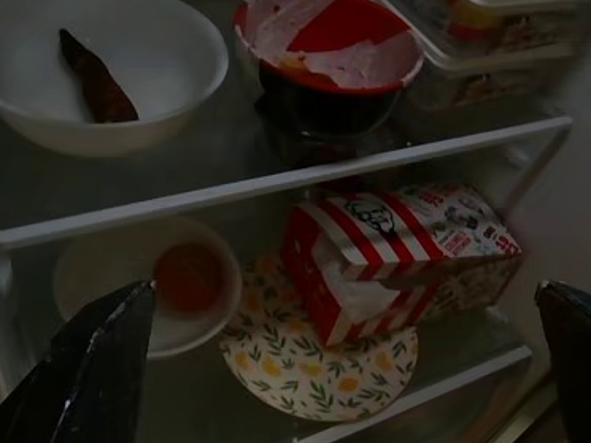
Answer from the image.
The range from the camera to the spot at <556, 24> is 0.467 meters.
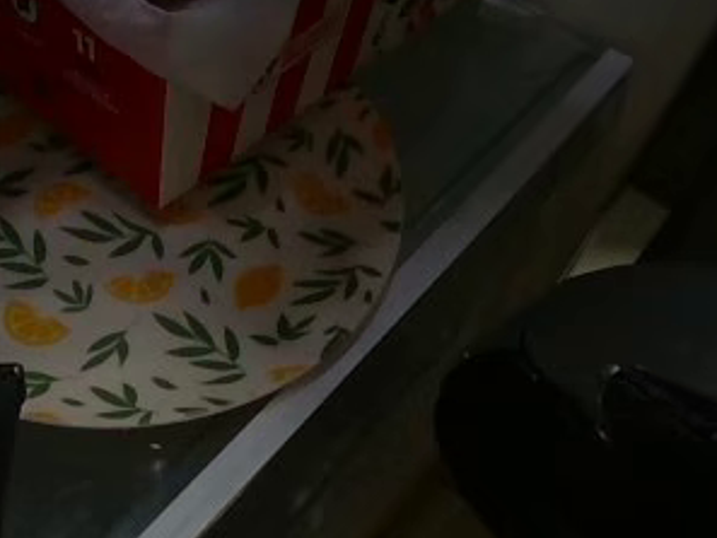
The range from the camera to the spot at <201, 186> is 0.318 meters.
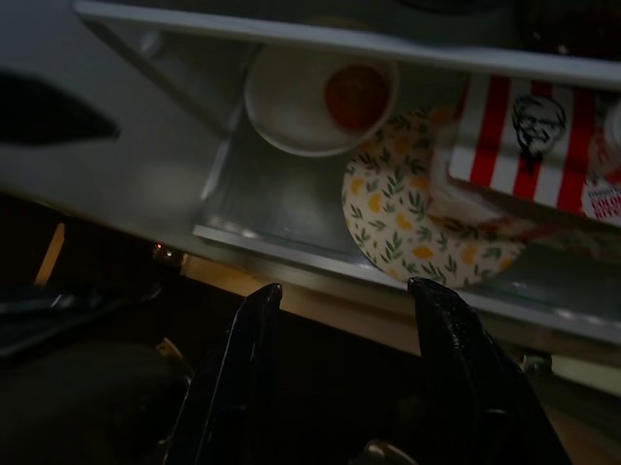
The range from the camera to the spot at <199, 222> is 0.420 meters.
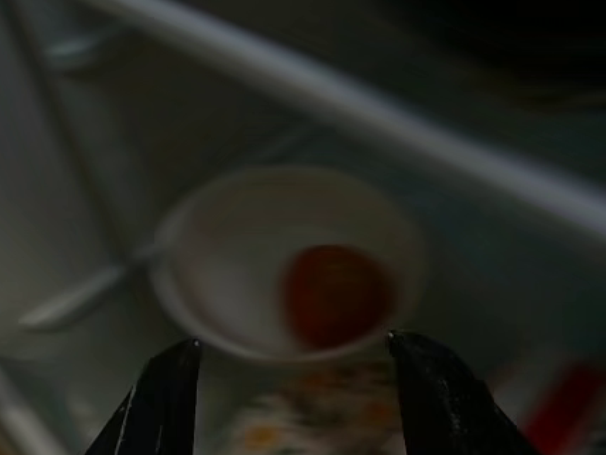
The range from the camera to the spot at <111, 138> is 0.334 meters.
